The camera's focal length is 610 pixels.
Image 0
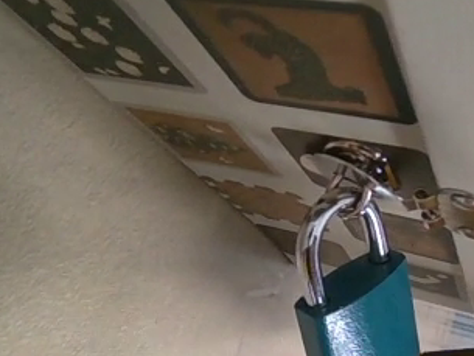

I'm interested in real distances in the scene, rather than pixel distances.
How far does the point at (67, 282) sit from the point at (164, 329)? roughly 4.0 centimetres
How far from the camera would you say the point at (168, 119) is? roughly 12.3 centimetres
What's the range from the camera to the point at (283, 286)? roughly 22.1 centimetres
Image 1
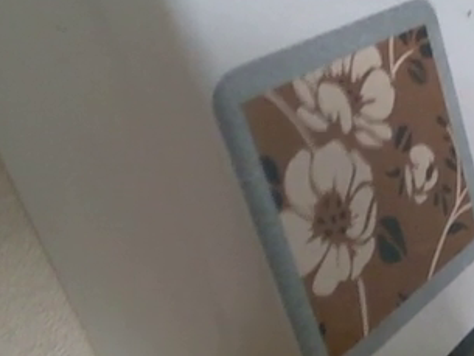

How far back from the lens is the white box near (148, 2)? roughly 6.2 centimetres
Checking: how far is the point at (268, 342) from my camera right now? roughly 7.2 centimetres
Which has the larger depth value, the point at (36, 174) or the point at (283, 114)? the point at (36, 174)
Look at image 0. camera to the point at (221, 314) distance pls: roughly 18.5 centimetres
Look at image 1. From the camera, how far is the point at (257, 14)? roughly 6.4 centimetres
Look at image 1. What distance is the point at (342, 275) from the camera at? roughly 7.1 centimetres
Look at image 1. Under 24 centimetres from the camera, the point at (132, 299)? yes
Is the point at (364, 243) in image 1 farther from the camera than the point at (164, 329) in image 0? no
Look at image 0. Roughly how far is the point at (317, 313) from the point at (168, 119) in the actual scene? roughly 4.8 centimetres
